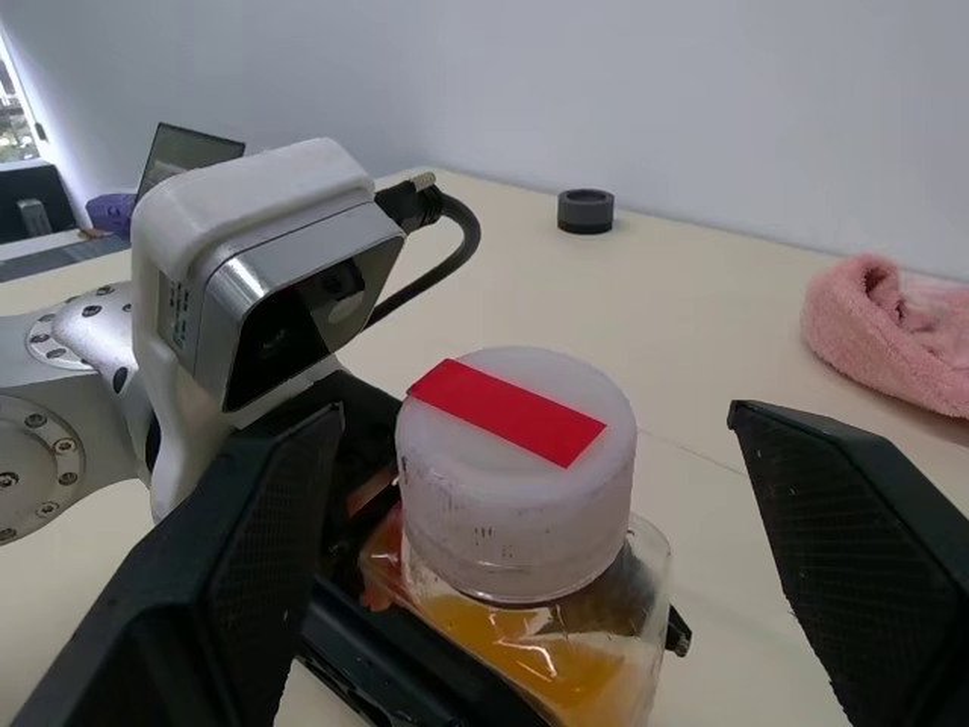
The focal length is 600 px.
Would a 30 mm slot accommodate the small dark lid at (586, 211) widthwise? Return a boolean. False
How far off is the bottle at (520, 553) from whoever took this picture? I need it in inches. It's 3.6 in away.
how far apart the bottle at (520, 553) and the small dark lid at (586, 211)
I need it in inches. The distance is about 23.3 in.
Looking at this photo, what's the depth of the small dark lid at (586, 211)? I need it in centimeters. Looks like 64.0 cm.
